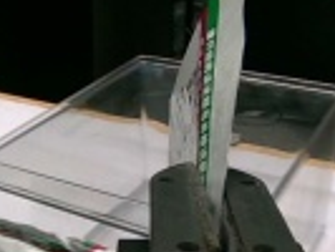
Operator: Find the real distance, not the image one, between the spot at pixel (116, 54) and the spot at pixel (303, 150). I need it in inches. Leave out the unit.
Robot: 53
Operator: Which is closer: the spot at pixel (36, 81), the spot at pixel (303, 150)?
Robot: spot at pixel (303, 150)
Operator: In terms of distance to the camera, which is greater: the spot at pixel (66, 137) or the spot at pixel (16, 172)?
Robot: spot at pixel (66, 137)
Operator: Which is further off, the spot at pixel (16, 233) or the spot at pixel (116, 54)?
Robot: spot at pixel (116, 54)
